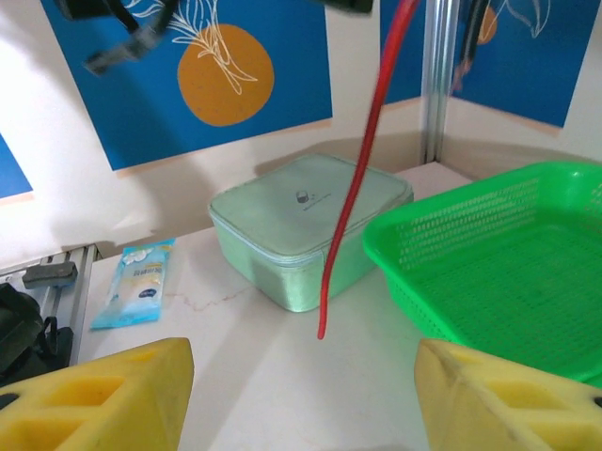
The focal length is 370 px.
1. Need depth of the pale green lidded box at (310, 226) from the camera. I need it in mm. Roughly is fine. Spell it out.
four hundred eighty-five millimetres
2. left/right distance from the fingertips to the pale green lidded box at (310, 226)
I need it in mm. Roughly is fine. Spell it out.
ten millimetres right
